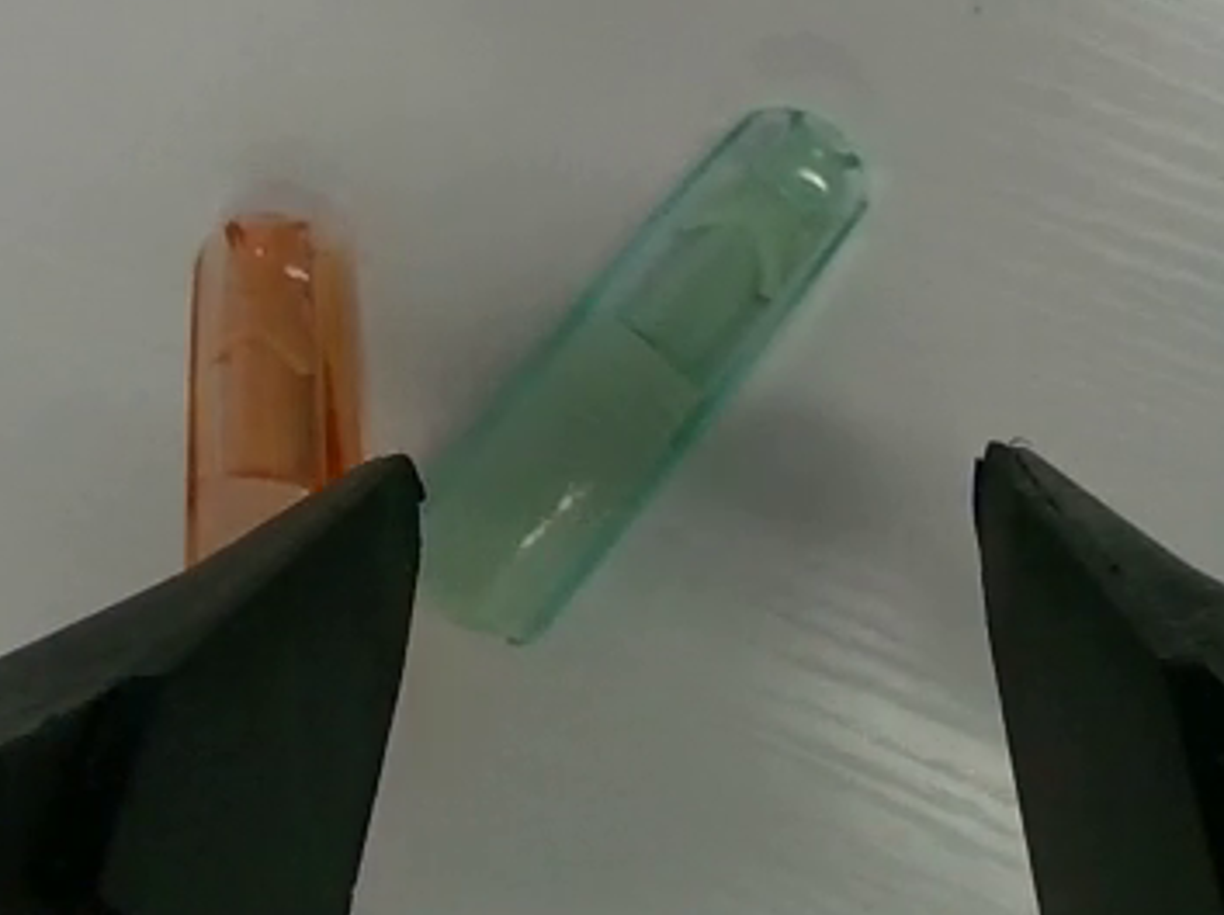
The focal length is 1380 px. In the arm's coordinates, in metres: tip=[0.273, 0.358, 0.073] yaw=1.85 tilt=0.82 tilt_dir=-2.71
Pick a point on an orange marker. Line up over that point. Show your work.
Orange marker: pixel (272, 282)
Spot straight below the gripper: (764, 422)
Offset right in the picture ≈ -0.069 m
Offset up in the picture ≈ 0.021 m
Picture right, in the arm's axes = (cos(yaw), sin(yaw)) = (cos(1.85), sin(1.85)) = (-0.276, 0.961)
Picture up, in the arm's axes = (-sin(yaw), cos(yaw)) = (-0.961, -0.276)
Move = offset right × picture right + offset up × picture up = -0.069 × (-0.276, 0.961) + 0.021 × (-0.961, -0.276) = (-0.001, -0.072) m
Target = tip + move = (0.273, 0.358) + (-0.001, -0.072) = (0.272, 0.286) m
Length of the move = √((-0.001)² + (-0.072)²) = 0.072 m
Lined up to begin with (within 0.02 m)? 0.072 ≥ 0.02, so no
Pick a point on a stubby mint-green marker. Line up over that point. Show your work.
Stubby mint-green marker: pixel (542, 486)
Spot straight below the gripper: (764, 422)
Offset right in the picture ≈ -0.030 m
Offset up in the picture ≈ -0.008 m
Picture right, in the arm's axes = (cos(yaw), sin(yaw)) = (cos(1.85), sin(1.85)) = (-0.276, 0.961)
Picture up, in the arm's axes = (-sin(yaw), cos(yaw)) = (-0.961, -0.276)
Move = offset right × picture right + offset up × picture up = -0.030 × (-0.276, 0.961) + (-0.008) × (-0.961, -0.276) = (0.016, -0.027) m
Target = tip + move = (0.273, 0.358) + (0.016, -0.027) = (0.289, 0.331) m
Length of the move = √(0.016² + (-0.027)²) = 0.031 m
Lined up to begin with (within 0.02 m)? 0.031 ≥ 0.02, so no
